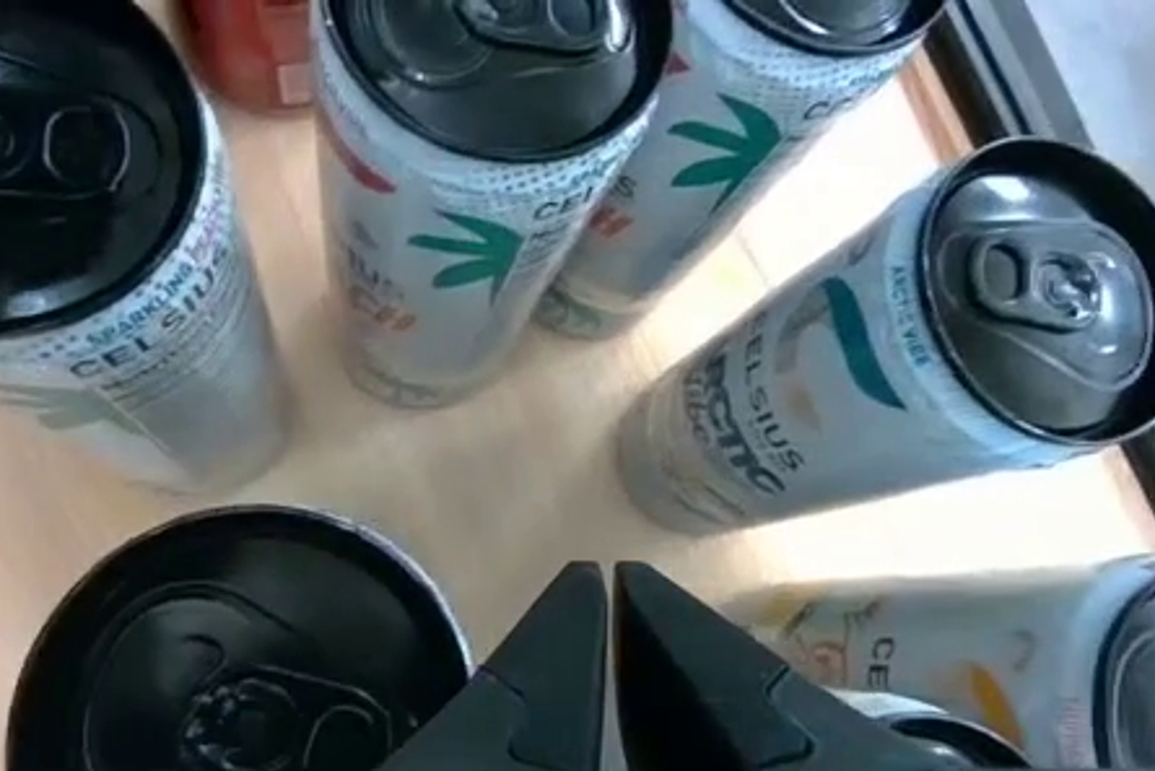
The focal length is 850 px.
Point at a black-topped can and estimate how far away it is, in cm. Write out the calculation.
Pixel: (250, 652)
Edge pixels: (38, 640), (466, 644)
Apparent span = √((466 − 38)² + (644 − 640)²) = 428 px
Actual span ≈ 5.0 cm
Depth = focal length × actual span ÷ apparent span = 850 × 5.0 ÷ 428 = 9.9 cm
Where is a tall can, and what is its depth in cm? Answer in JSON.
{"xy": [972, 349], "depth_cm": 13.5}
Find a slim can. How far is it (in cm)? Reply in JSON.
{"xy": [782, 61], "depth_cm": 14.0}
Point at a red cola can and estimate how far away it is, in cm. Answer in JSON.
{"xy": [250, 37], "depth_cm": 23.5}
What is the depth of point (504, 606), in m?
0.27
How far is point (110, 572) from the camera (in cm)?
10.0
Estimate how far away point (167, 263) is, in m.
0.11
